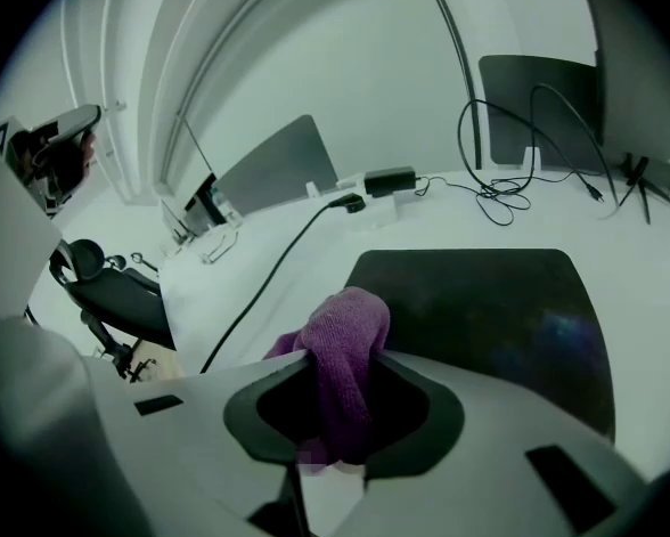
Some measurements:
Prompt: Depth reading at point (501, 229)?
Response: 16.3 cm

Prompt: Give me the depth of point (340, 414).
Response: 8.0 cm

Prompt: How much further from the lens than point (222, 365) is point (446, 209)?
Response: 5.4 cm

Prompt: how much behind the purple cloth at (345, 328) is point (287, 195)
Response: 53.3 cm

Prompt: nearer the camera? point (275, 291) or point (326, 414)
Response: Point (326, 414)

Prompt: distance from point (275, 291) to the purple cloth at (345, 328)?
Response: 18.6 cm

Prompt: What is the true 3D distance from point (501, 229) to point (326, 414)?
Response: 27.1 cm

